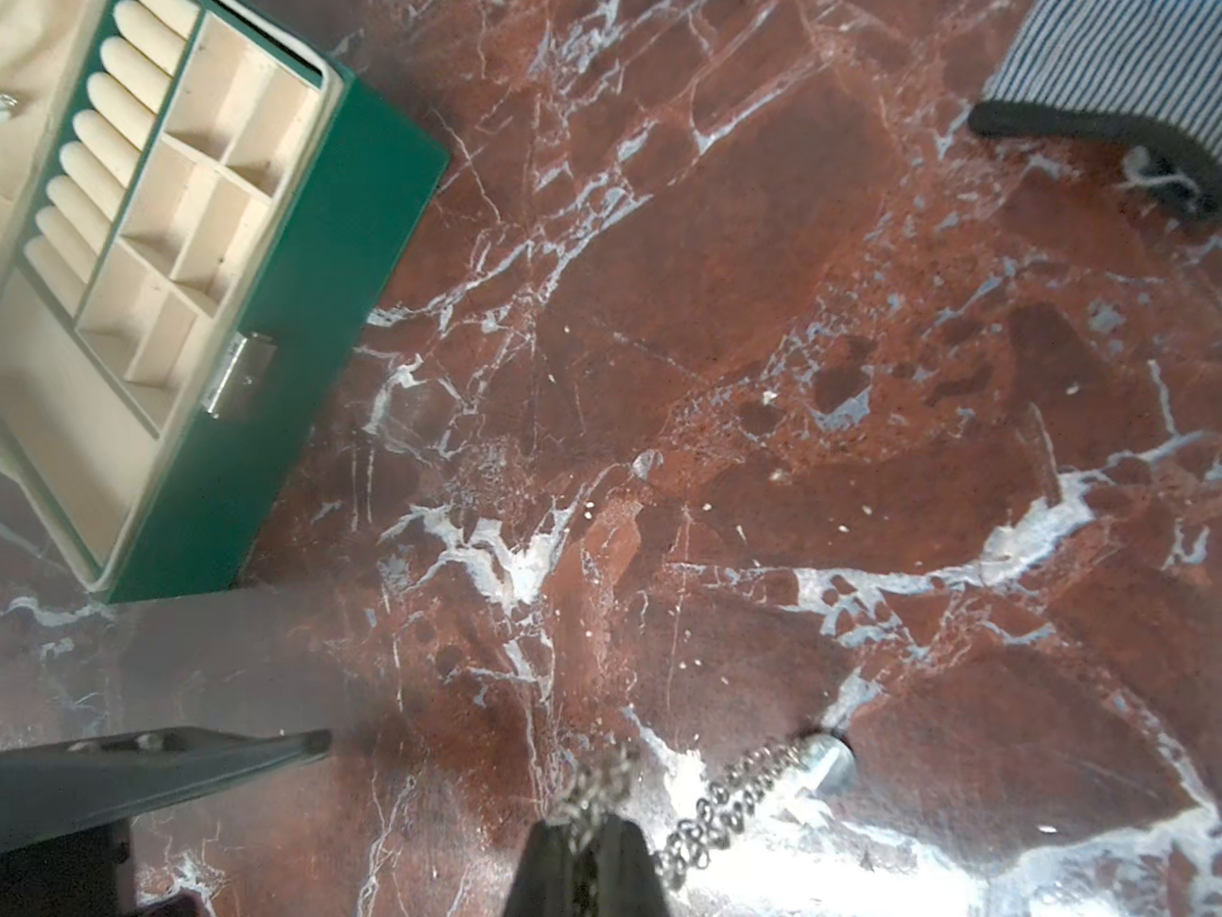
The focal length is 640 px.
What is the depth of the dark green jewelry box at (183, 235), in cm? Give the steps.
Real span ≈ 22.6 cm
Opposite edges: (40, 515), (286, 34)
Apparent span = √((286 - 40)² + (515 - 34)²) = 540 px
Distance = focal length · real span / apparent span = 640 · 22.6 / 540 = 26.8 cm
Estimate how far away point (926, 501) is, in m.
0.198
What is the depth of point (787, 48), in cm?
22.0
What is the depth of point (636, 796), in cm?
23.3
